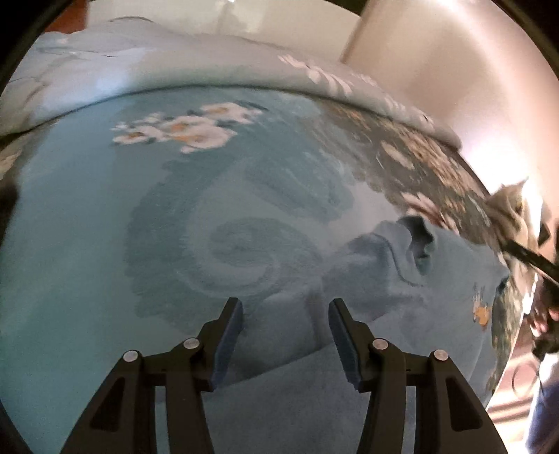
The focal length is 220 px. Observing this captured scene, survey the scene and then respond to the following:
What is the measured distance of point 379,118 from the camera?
18.92 inches

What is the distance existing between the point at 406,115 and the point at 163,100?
0.69 meters

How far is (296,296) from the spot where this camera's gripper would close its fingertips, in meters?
0.02

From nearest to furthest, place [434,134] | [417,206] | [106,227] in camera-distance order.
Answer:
[106,227] → [417,206] → [434,134]

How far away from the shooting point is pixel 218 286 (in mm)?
142

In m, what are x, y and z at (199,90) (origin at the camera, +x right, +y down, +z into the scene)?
(-0.161, -0.300, 0.312)

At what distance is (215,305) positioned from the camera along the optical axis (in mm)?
134

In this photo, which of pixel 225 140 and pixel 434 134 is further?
pixel 434 134

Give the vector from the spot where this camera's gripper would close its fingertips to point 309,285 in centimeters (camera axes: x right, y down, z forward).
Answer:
(1.9, -0.7, 1.9)

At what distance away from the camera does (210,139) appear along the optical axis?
0.23 metres

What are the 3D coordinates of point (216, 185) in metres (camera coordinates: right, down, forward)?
(-0.063, -0.058, 0.192)

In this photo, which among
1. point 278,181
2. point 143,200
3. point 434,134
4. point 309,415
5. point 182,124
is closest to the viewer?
point 309,415

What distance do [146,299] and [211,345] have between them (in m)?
0.08

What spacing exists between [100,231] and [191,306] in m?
0.11

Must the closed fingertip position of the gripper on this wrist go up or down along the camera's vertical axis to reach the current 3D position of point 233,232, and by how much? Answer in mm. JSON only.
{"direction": "up", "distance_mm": 46}

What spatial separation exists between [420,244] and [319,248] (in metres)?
0.11

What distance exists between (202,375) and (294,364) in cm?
7.0

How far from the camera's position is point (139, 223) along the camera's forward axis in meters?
0.15

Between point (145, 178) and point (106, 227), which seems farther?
point (145, 178)

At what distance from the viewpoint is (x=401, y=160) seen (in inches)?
13.91

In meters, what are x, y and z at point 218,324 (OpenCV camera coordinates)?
(-0.029, 0.036, 0.090)

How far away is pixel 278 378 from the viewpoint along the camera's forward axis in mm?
110

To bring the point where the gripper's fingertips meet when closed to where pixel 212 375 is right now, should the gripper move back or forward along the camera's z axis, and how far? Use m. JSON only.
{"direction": "back", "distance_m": 0.067}

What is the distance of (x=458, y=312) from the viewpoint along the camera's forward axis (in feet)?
0.53

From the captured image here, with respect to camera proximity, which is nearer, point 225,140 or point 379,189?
point 225,140

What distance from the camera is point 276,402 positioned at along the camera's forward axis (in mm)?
101
